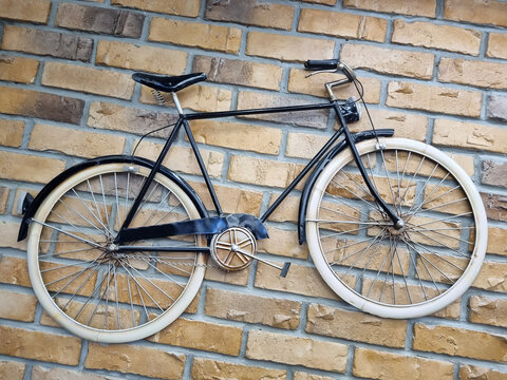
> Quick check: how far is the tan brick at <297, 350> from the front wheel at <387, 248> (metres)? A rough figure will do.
It's about 0.37 metres.
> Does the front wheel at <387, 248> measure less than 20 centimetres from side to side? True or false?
false
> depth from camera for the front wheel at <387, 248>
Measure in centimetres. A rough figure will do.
191 centimetres.
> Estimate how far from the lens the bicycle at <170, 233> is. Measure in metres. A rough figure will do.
It's roughly 1.88 metres from the lens.
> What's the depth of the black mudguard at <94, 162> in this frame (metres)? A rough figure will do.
The depth is 1.92 metres.
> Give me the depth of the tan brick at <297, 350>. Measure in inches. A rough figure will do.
The depth is 75 inches.
